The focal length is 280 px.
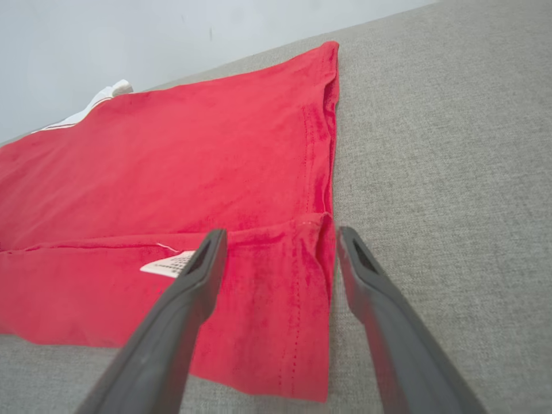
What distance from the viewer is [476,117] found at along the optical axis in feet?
0.543

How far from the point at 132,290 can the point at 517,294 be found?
0.616 feet

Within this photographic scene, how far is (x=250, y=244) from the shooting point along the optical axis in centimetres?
15.4

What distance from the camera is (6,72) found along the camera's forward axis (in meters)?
0.570

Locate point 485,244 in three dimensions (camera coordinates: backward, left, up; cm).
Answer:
(-12.0, -9.5, -1.6)

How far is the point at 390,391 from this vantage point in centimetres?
6.1

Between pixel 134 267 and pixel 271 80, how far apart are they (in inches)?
7.72

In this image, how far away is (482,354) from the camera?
9.8cm

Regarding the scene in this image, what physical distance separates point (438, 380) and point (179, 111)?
29.1cm

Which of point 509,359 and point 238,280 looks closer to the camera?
point 509,359

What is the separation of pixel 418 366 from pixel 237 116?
0.739ft

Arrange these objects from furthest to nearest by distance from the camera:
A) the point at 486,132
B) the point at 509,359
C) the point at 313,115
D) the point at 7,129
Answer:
the point at 7,129 > the point at 313,115 > the point at 486,132 > the point at 509,359

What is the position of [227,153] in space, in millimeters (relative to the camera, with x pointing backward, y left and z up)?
(-214, 35, 39)

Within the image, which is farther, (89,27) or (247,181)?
(89,27)

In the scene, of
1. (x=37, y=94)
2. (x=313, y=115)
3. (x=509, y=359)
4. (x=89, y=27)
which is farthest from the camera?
(x=37, y=94)

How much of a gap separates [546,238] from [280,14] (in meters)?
0.485

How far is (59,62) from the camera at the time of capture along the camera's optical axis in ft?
1.800

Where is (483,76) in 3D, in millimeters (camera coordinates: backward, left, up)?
(-188, -142, 90)

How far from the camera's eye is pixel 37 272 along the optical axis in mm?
185

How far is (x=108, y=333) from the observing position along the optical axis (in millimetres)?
150

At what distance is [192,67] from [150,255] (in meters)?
0.468

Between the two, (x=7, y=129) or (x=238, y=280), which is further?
(x=7, y=129)

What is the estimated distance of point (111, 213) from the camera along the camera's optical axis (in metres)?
0.213
